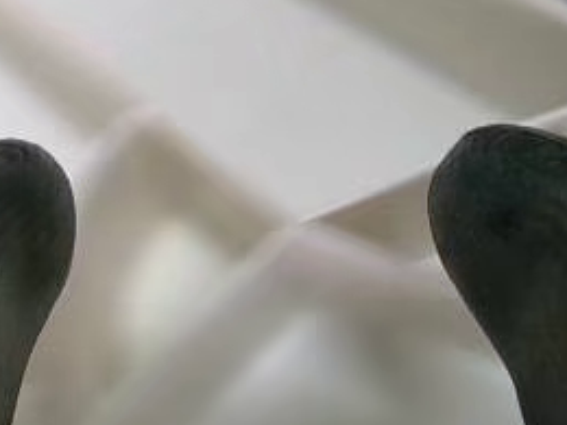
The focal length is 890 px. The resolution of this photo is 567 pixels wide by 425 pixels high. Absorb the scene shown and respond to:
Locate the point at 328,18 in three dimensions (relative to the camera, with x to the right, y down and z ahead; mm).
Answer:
(8, -34, 155)

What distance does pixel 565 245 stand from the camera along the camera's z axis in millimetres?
78

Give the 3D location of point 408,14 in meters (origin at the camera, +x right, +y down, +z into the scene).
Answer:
(0.021, -0.034, 0.151)

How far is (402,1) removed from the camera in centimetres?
15.1

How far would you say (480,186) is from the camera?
0.094 meters

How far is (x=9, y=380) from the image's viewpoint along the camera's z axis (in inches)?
3.11

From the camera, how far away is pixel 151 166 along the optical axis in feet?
0.433

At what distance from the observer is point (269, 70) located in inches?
5.72

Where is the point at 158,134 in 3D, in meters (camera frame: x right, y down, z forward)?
(-0.019, -0.012, 0.132)

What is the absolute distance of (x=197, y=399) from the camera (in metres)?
0.118

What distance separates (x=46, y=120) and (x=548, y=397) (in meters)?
0.089

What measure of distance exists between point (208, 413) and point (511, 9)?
0.079 meters

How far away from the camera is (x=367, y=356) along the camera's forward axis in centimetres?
12.1

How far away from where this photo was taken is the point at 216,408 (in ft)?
0.388
